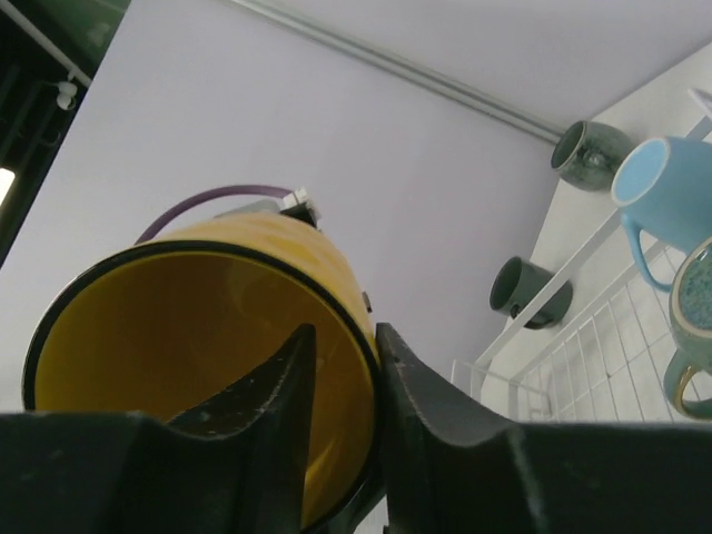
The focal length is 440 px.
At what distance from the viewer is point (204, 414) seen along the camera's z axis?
73 mm

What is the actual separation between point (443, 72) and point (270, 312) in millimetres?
838

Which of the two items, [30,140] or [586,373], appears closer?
[586,373]

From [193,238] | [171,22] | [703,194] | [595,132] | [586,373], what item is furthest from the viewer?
[171,22]

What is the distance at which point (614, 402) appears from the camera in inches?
18.31

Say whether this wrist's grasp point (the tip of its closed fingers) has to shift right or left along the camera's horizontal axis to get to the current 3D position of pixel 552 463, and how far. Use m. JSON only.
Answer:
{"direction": "right", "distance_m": 0.018}

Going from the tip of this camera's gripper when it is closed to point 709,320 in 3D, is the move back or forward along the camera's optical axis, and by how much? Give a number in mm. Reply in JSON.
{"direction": "forward", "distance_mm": 95}

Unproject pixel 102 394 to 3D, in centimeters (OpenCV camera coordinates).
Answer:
(-7.3, 3.5, 12.4)

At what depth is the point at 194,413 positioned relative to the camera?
0.245ft

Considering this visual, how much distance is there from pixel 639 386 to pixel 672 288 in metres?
0.21

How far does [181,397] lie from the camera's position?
151mm

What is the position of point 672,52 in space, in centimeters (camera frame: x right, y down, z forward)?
(44.6, -30.7, 60.8)

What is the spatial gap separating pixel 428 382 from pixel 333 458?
52mm

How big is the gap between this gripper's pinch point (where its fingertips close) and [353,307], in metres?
0.04

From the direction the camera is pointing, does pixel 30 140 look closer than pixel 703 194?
No

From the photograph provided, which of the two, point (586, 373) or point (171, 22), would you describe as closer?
point (586, 373)

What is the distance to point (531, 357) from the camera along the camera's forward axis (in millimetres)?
676

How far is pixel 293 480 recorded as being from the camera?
0.09m

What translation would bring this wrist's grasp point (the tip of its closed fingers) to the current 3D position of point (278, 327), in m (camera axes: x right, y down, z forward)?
(-0.026, 0.002, 0.019)

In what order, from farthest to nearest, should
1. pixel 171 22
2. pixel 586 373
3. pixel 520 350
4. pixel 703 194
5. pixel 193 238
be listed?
pixel 171 22, pixel 520 350, pixel 586 373, pixel 703 194, pixel 193 238

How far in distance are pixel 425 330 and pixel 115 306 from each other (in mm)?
783

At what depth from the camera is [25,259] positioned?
2.702 ft

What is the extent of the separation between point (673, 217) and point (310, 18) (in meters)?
0.79

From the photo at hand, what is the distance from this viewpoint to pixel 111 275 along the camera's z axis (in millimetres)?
109

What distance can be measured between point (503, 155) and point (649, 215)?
0.62m

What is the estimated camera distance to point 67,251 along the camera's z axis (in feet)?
2.72

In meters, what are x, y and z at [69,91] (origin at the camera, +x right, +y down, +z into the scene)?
(-1.654, -1.034, 2.487)
